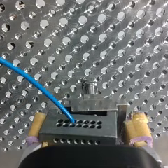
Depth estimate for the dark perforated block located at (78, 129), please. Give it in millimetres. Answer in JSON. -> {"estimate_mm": 109}
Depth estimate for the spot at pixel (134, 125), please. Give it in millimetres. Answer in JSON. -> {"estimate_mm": 117}
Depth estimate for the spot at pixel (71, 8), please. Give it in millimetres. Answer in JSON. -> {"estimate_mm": 215}
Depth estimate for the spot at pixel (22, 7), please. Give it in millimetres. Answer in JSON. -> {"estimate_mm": 214}
